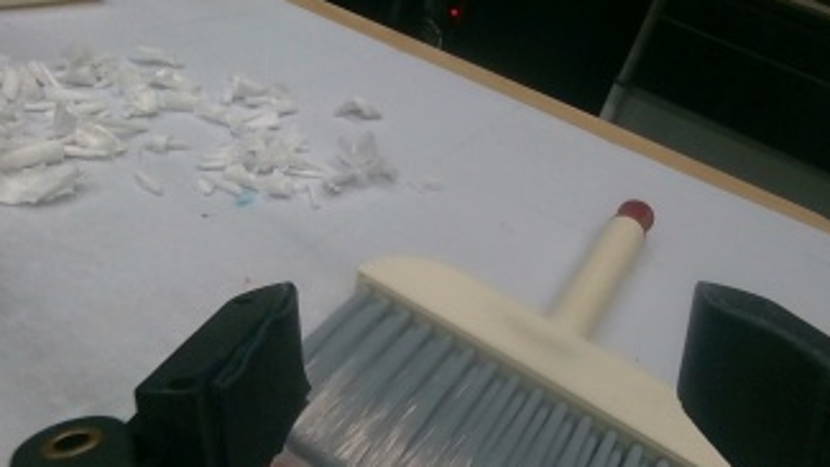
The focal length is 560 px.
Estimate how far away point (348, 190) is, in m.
0.300
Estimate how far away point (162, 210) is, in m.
0.251
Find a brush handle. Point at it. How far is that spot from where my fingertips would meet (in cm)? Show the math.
Where the fingertips would meet: at (492, 333), depth ≈ 11.2 cm
Brush handle: at (591, 292), depth ≈ 26.9 cm
Forward = object depth − fingertip depth = 26.9 − 11.2 = 15.7 cm
Right of the fingertips ≈ 6.0 cm
Down from the fingertips ≈ -1.1 cm
Distance = √(forward² + right² + down²) = √(15.7² + 6.0² + (-1.1)²) = 16.8 cm
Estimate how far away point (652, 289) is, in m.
0.303
